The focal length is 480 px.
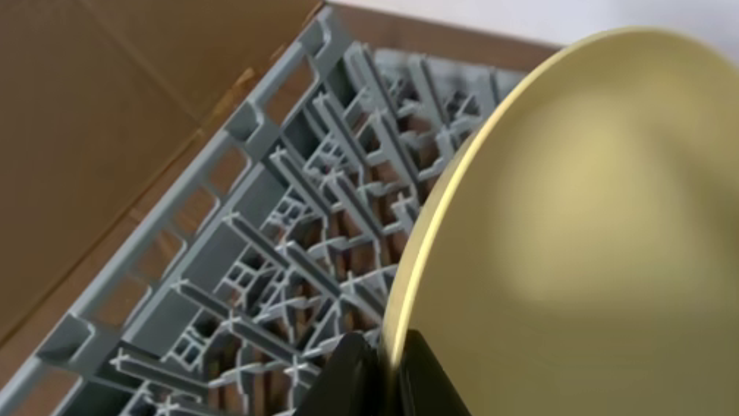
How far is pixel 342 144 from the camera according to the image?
37.8 cm

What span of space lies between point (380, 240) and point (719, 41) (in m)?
0.274

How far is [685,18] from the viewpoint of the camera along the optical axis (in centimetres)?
31.9

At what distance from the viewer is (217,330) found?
1.183 feet

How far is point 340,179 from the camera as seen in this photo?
297 mm

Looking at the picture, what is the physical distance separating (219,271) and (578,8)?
1.157ft

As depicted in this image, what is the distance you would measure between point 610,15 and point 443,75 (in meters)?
0.134

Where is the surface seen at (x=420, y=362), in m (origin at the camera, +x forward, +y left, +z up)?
(0.078, -0.008, -0.025)

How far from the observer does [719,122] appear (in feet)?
0.545

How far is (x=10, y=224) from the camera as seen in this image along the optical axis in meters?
0.428

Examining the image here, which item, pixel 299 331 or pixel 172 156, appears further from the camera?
pixel 172 156

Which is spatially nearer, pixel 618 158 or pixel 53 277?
pixel 618 158

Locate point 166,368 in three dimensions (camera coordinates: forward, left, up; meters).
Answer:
(0.317, 0.133, -0.105)

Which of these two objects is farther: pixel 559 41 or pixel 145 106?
pixel 145 106

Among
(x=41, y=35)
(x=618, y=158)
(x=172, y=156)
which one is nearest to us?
(x=618, y=158)

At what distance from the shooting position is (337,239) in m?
0.360

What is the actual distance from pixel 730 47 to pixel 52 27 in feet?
1.701

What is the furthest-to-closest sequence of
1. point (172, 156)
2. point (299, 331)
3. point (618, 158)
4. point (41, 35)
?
point (172, 156) → point (41, 35) → point (299, 331) → point (618, 158)

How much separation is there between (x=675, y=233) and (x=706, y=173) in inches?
1.05

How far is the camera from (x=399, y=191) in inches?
14.81

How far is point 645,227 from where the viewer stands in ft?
0.526

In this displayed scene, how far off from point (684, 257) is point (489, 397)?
0.329 feet

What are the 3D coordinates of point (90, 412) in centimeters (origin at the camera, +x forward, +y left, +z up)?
(33.7, 19.5, -14.2)
